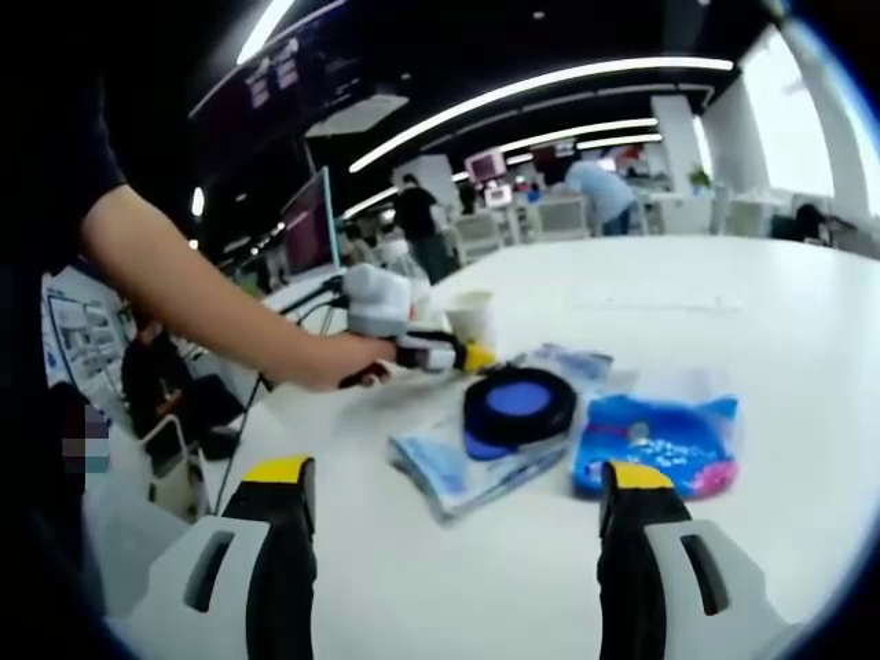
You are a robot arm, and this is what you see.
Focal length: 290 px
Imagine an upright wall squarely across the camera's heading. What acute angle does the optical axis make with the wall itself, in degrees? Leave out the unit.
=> 68
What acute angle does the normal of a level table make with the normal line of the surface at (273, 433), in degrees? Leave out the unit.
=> 0
